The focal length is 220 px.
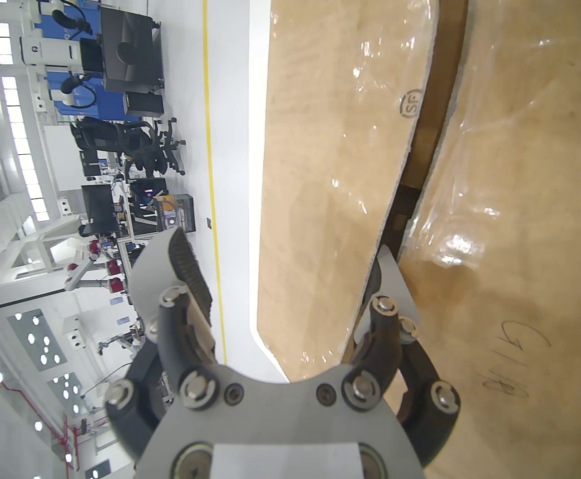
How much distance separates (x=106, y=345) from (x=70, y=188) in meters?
3.56

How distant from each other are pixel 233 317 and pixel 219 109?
207.6cm

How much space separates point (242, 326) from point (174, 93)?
9.364 feet

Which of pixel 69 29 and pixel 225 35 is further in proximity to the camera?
pixel 69 29

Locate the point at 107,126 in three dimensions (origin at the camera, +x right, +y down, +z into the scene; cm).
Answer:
(-193.6, -128.2, 227.4)

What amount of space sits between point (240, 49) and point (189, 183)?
1636mm

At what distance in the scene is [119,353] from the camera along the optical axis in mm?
4785

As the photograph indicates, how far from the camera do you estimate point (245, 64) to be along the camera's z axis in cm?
139.0

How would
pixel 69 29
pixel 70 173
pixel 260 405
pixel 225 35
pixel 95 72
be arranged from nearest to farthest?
pixel 260 405, pixel 225 35, pixel 69 29, pixel 95 72, pixel 70 173

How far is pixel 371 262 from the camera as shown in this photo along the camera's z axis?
0.10 m

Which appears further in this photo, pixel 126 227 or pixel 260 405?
pixel 126 227

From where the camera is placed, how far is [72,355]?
4.87 meters

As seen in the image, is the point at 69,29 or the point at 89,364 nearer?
the point at 69,29

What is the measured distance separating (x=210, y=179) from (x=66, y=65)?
2449 millimetres

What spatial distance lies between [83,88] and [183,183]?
1930 millimetres

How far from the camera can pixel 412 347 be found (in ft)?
0.25

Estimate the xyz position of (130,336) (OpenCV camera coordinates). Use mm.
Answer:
(-3544, 2205, 4862)

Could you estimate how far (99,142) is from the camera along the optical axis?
88.53 inches

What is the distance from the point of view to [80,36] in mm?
2288

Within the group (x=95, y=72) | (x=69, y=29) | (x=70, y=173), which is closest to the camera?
(x=69, y=29)

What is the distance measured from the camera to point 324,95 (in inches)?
4.30

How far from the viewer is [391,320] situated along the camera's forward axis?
0.253 feet

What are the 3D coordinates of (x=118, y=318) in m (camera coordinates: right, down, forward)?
(-4.492, 2.097, 5.714)
